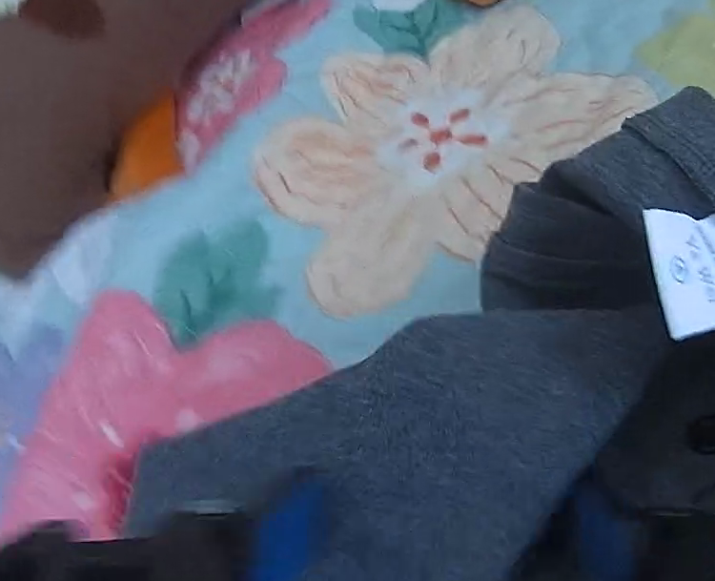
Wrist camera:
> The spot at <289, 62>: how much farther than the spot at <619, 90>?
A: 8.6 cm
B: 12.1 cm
A: 8.6 cm
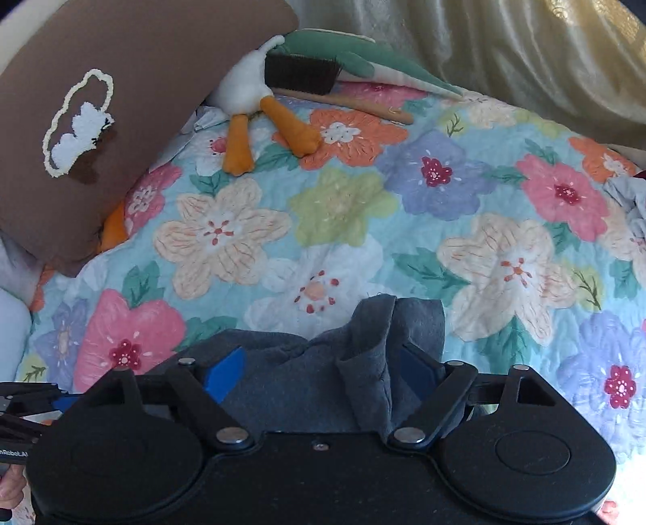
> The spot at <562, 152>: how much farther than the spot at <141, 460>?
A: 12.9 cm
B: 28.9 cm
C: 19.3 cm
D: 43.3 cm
B: 28.9 cm
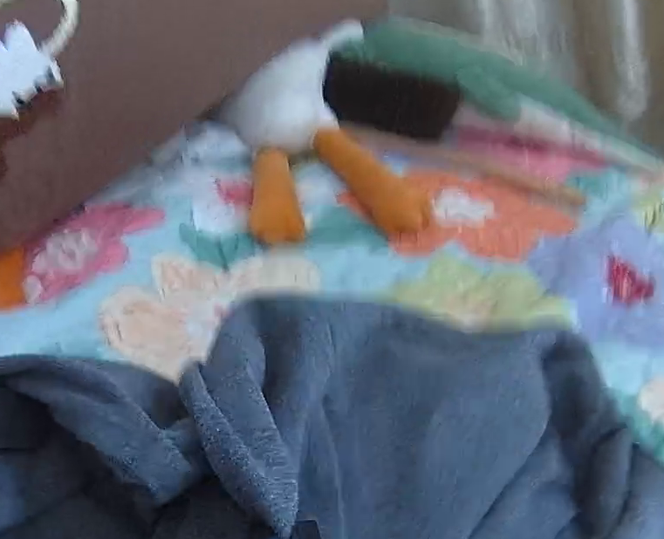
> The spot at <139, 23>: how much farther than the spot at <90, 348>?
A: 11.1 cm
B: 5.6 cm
A: 11.1 cm
